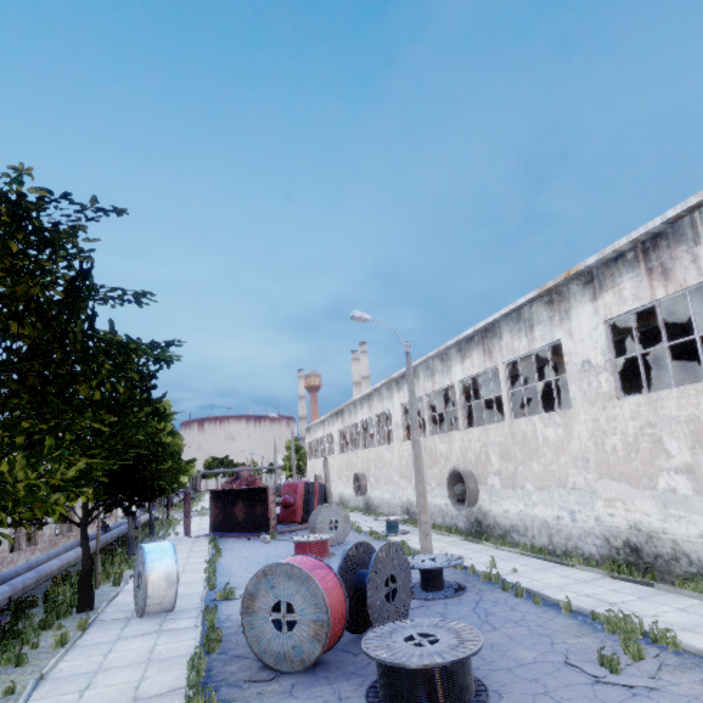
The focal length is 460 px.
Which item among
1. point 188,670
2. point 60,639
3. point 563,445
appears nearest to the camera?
point 188,670

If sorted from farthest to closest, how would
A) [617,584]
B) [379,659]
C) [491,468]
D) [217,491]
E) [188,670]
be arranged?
[217,491], [491,468], [617,584], [188,670], [379,659]

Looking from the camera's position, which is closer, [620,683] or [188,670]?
[620,683]

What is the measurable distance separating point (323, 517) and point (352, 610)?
13.2m

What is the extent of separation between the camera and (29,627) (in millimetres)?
12581

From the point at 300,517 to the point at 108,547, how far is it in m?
11.6

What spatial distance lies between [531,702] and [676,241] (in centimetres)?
1206

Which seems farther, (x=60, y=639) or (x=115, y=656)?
(x=60, y=639)

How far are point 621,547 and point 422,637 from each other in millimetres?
9566

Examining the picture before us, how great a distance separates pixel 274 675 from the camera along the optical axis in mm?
8595

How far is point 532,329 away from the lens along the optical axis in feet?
60.5

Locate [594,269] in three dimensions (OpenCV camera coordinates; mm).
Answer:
(8206, -2711, 15482)

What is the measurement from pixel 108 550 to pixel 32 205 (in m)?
27.4

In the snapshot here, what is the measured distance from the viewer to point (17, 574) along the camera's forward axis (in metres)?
15.8

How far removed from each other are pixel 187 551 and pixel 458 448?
16022 mm

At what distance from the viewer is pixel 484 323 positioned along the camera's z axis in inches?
829

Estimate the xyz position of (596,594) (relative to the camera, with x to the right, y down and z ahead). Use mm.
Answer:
(6666, 6650, 11925)

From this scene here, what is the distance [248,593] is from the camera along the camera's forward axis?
9.34m

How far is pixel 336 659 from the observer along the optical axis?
30.1ft

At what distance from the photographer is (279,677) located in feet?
28.0

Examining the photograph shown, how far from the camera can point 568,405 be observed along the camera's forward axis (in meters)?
20.3

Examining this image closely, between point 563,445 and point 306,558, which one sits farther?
point 563,445

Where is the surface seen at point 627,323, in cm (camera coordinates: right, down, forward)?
(1063, -101, 1750)
